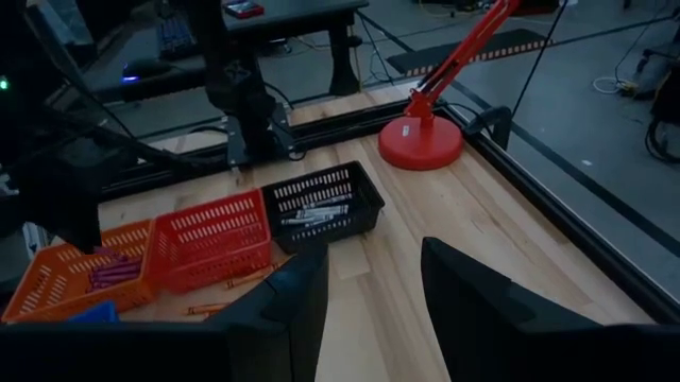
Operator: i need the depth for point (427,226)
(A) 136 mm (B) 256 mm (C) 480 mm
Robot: C
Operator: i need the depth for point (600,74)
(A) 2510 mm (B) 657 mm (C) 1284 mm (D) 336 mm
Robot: A
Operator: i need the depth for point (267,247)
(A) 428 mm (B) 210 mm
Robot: A
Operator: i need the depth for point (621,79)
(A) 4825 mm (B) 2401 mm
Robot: B
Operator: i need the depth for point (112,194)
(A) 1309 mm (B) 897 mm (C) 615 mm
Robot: C
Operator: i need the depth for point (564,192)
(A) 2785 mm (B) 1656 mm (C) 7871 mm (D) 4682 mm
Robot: B
